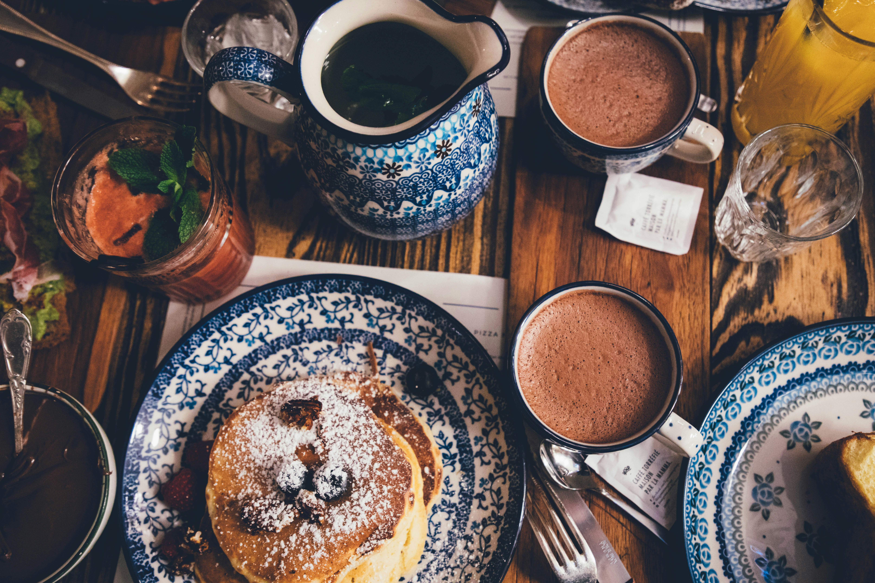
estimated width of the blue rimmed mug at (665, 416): 3.6 in
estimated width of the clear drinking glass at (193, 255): 3.0 in
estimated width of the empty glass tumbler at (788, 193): 2.6 in
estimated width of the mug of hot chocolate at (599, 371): 3.3 in
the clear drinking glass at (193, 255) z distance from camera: 13.1 in
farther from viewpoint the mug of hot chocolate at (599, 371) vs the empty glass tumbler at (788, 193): the empty glass tumbler
